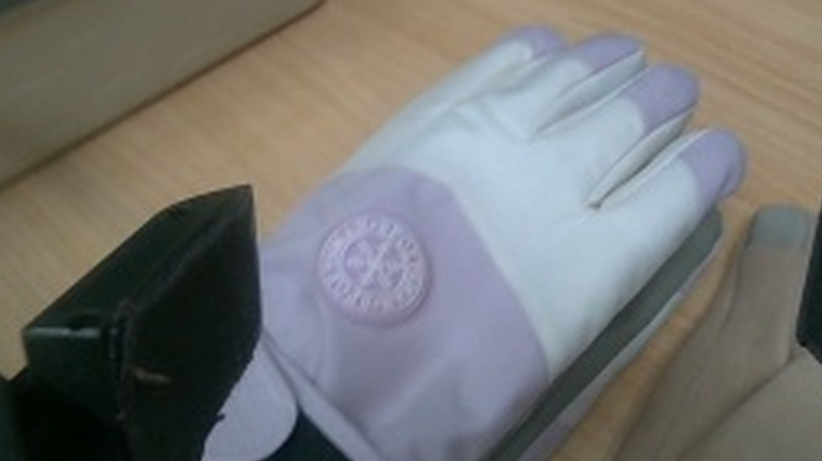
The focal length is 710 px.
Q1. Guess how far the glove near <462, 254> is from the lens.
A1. The glove near <462, 254> sits about 183 mm away.

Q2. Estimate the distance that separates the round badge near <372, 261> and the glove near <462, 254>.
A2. approx 23 mm

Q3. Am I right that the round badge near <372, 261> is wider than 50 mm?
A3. No

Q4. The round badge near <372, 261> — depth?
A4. Maybe 179 mm.

